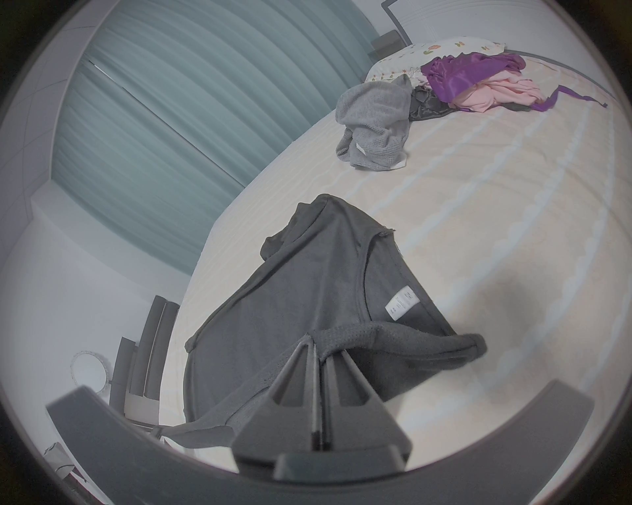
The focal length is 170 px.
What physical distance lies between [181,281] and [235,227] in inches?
84.08

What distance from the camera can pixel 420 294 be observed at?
137 millimetres

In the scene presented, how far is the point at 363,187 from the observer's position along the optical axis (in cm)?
28.2

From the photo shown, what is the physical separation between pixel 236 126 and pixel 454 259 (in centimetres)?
155.5

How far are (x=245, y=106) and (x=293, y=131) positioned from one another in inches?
16.68

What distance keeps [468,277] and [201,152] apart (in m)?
1.729

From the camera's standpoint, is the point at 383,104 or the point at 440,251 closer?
the point at 440,251

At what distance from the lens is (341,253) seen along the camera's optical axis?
228 millimetres

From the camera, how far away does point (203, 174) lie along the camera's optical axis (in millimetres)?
1270

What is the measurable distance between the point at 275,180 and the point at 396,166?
0.550m

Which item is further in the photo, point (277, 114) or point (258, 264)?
point (277, 114)

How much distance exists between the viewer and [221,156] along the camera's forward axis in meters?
1.202

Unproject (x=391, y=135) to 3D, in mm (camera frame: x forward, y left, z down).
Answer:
(233, -125, -192)

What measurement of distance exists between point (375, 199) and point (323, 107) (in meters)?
1.349

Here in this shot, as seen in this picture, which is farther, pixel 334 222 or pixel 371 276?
pixel 334 222

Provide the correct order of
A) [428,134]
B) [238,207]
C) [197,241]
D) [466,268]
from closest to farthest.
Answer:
[466,268] → [428,134] → [238,207] → [197,241]

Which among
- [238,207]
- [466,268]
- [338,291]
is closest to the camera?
[466,268]

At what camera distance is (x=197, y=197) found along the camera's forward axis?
4.635 ft

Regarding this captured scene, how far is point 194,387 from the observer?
11.59 inches

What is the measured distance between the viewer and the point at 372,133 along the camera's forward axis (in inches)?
9.67

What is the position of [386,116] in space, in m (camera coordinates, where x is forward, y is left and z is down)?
(0.245, -0.130, -0.248)

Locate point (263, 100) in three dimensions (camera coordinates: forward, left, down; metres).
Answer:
(0.981, 0.391, -1.134)

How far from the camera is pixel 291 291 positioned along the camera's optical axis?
0.254 meters
